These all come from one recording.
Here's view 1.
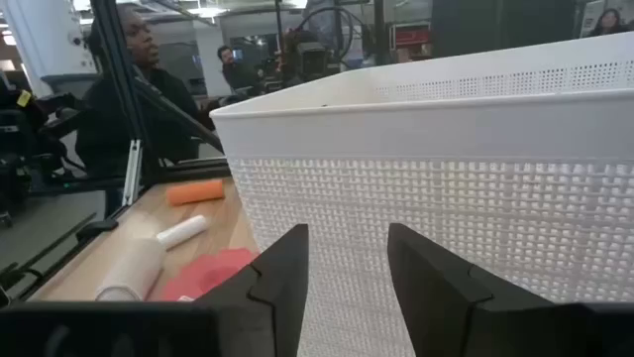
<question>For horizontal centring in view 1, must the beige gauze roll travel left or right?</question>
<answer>right</answer>
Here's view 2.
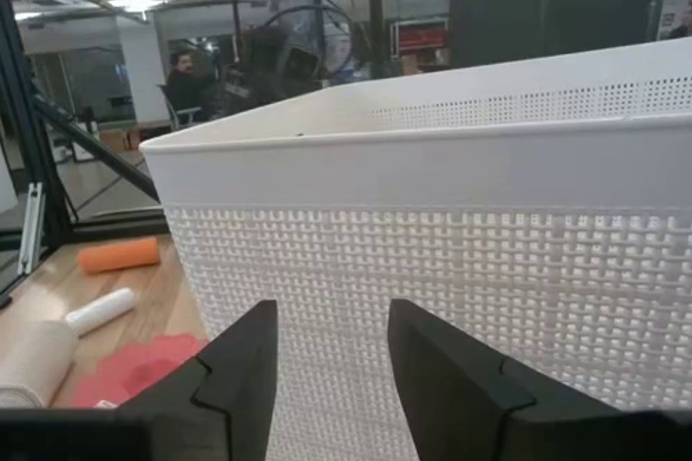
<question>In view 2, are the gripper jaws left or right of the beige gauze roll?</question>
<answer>right</answer>
